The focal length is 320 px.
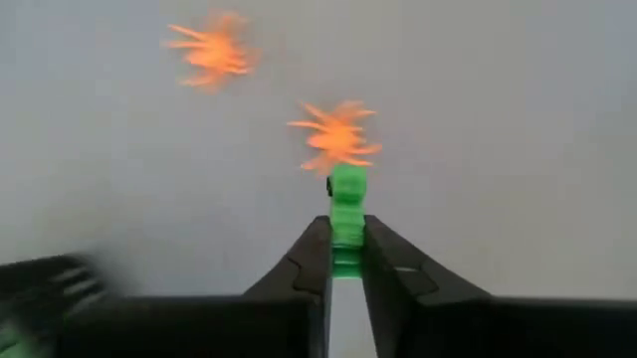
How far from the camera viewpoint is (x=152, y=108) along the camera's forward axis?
145mm

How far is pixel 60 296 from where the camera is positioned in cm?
14.0

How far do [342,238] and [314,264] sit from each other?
2.5cm

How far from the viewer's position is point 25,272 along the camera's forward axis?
133mm

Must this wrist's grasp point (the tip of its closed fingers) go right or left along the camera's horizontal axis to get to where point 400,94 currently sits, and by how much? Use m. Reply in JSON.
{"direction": "right", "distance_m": 0.024}

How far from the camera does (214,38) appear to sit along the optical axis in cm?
13.9

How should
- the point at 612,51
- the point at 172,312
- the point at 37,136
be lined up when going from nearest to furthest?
the point at 172,312, the point at 612,51, the point at 37,136

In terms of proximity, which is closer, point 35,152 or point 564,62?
point 564,62

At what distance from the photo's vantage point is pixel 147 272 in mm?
156

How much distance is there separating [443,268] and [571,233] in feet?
0.35

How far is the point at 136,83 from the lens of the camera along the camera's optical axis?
0.14m

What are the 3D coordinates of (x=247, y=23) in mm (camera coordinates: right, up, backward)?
(-30, 65, -137)

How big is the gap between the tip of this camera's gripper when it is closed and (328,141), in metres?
0.05

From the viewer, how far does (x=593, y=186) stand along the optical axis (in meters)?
0.14

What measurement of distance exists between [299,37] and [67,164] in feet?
0.41

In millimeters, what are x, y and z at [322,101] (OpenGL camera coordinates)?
(2, 32, -139)

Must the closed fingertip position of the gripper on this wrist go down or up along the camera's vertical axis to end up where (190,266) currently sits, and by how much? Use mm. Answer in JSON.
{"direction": "down", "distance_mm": 24}

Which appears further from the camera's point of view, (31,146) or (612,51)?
(31,146)

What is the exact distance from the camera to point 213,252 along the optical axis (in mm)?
152

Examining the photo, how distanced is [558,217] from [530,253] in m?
0.02

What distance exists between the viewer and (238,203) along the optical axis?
0.15m

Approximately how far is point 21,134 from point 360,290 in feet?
0.57

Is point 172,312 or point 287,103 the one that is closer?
point 172,312

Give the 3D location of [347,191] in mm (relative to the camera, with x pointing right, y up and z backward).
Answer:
(9, -5, -98)

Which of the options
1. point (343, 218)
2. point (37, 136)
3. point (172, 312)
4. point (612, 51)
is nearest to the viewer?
point (172, 312)

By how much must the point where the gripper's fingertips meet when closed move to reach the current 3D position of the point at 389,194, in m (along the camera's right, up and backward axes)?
(0.020, 0.011, -0.033)

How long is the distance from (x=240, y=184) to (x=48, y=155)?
94 millimetres
